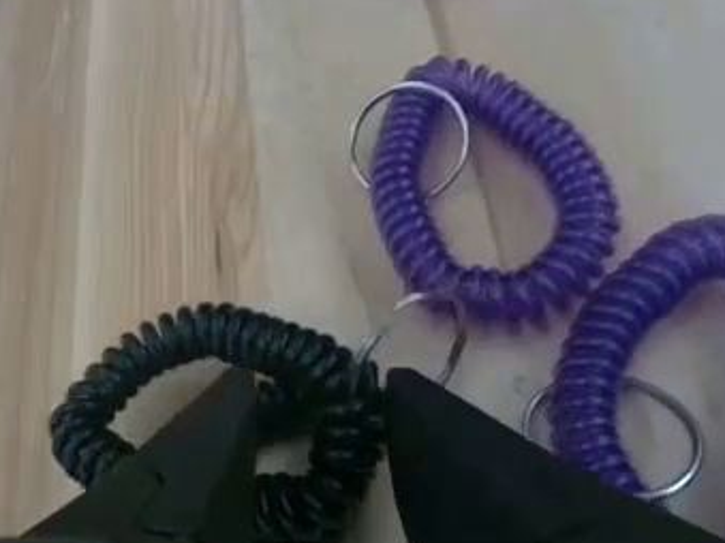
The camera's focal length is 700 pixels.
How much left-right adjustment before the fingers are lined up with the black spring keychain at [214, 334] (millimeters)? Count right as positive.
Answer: -18
